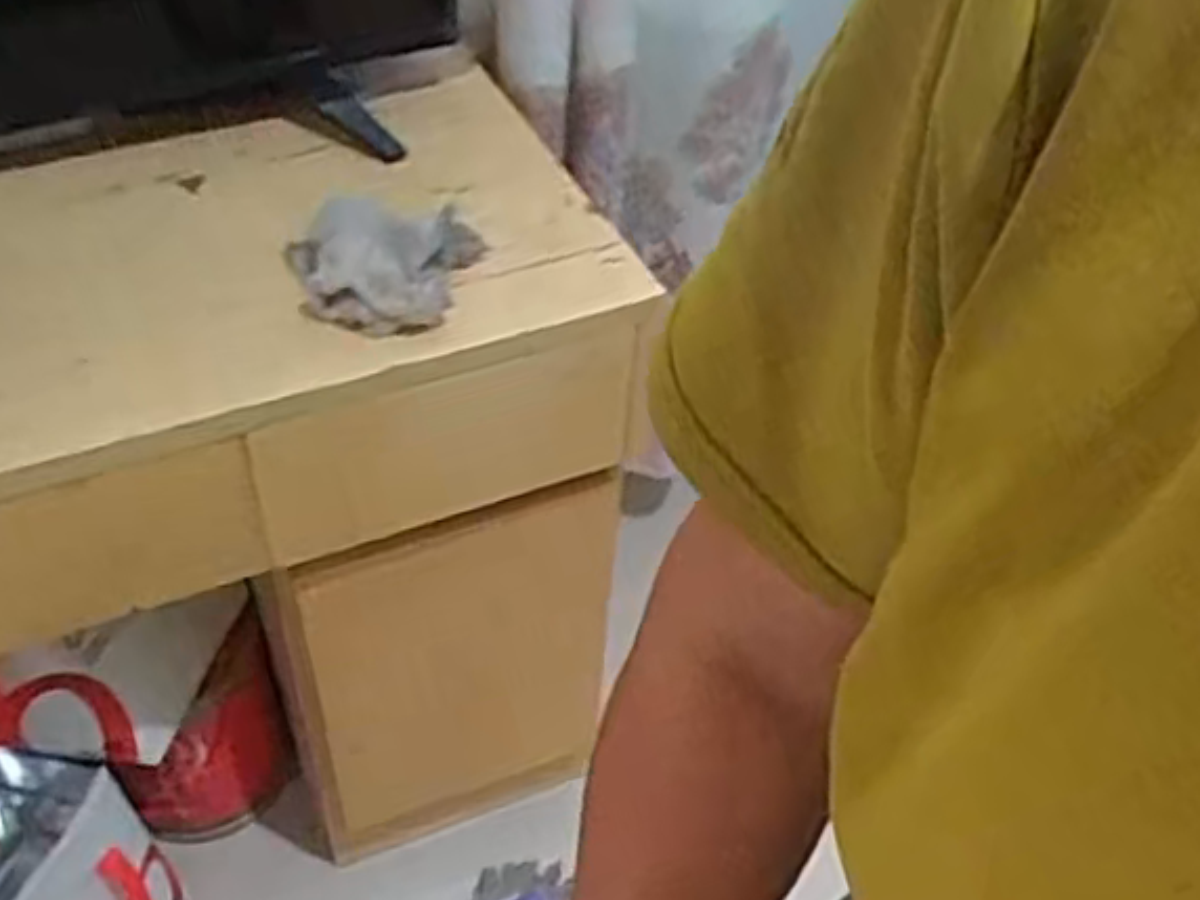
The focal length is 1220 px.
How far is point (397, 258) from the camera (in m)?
0.876
